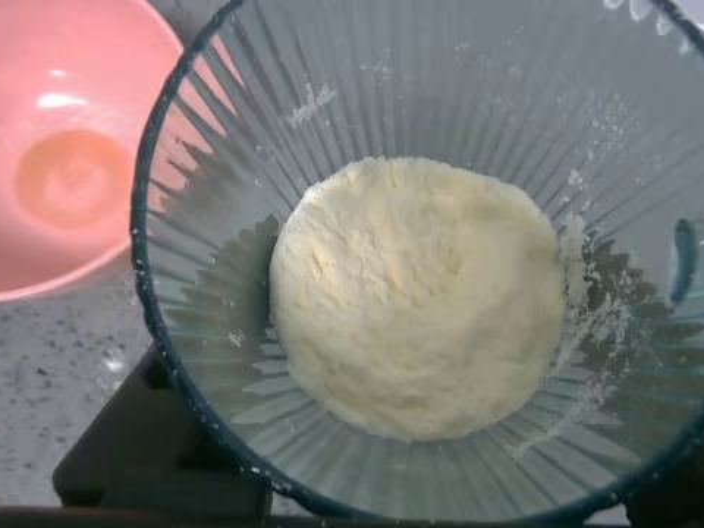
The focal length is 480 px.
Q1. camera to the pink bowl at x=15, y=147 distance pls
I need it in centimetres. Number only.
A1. 25.1

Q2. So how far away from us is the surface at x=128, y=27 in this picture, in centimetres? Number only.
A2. 22.2

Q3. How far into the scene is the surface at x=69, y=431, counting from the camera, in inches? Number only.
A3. 9.1

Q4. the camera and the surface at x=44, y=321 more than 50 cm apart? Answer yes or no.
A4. No.

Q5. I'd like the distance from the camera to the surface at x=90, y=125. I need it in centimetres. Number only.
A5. 25.8

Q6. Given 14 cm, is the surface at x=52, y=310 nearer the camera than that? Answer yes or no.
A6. No.

